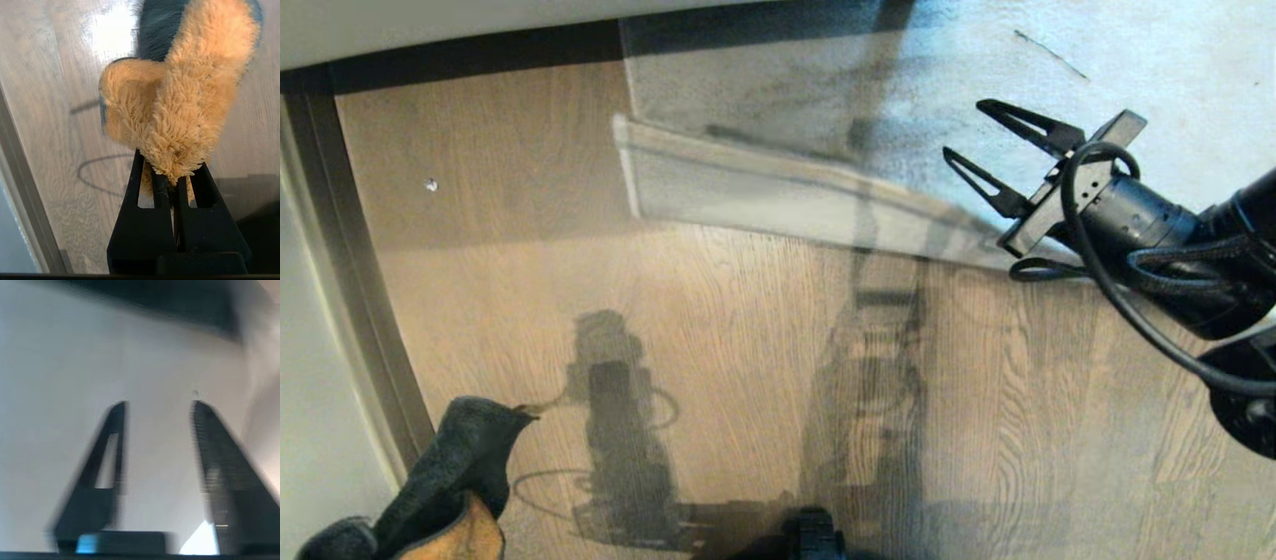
- how far away is pixel x=42, y=140 from the camera in this shot
- 0.534 m
- How far is pixel x=95, y=251 from where the picture was taken?
- 0.667 m
- What's the distance to pixel x=258, y=79 from the camera position?
- 0.472 m
- what is distance of pixel x=45, y=171 to the camera
- 0.566 m
- Which one is more in the foreground, pixel x=99, y=229 or pixel x=276, y=123?
- Pixel x=276, y=123
- Pixel x=83, y=213 is how far from the camera?
- 0.613 m
- In the actual world, pixel x=95, y=251 is how far from pixel x=276, y=123?
- 0.534 m
